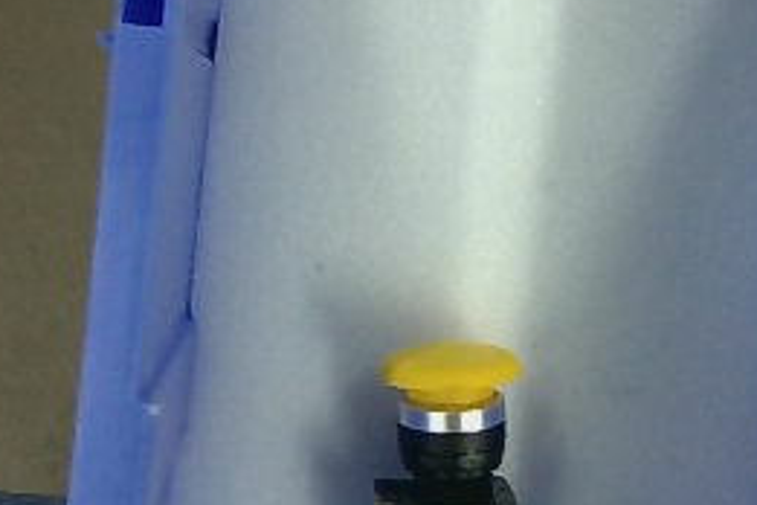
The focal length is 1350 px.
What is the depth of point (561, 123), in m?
0.39
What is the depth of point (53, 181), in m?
0.40
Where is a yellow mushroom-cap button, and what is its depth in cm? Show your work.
Position in the image: (436, 372)
Edges: (384, 377), (514, 377)
Size in pixels = 514 - 384 = 130 px
Actual size ≈ 3.5 cm
Depth = focal length · actual size / size in pixels = 1350 · 3.5 / 130 = 36.3 cm
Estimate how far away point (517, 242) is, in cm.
38.5
